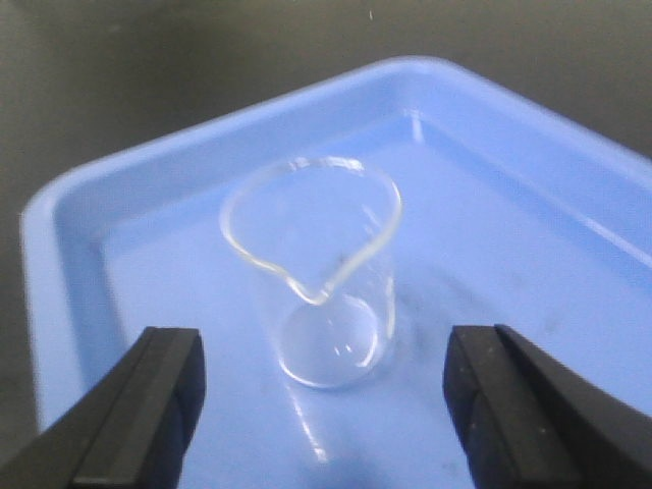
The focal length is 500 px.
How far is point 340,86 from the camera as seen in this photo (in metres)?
0.305

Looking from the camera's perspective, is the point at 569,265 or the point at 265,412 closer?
the point at 265,412

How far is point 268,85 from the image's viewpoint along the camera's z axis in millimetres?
408

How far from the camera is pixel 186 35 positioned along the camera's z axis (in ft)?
1.654

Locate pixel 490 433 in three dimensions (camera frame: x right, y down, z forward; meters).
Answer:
(0.027, 0.033, 0.082)

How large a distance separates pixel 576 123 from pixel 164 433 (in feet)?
1.070

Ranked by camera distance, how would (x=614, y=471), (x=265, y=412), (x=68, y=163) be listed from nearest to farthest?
(x=614, y=471) < (x=265, y=412) < (x=68, y=163)

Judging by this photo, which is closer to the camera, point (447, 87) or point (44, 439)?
point (44, 439)

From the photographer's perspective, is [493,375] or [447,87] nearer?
[493,375]

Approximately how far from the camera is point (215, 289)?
249mm

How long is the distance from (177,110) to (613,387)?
33.0cm

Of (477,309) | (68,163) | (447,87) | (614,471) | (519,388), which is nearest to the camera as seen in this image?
(614,471)

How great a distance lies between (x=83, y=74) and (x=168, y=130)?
15.0 cm

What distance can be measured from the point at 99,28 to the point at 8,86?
13.5 cm

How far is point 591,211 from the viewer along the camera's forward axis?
0.793 ft

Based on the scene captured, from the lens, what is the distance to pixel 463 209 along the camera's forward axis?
0.900 ft

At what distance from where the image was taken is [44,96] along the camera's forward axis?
0.422m

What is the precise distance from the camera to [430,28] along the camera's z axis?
0.471 m

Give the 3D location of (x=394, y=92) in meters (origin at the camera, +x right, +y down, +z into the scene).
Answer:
(0.044, -0.086, 0.317)

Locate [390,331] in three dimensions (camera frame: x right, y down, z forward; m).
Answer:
(0.029, 0.046, 0.222)

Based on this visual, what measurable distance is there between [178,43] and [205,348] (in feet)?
1.187

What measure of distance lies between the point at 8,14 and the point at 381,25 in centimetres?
45.1

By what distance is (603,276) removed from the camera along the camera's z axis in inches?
9.05
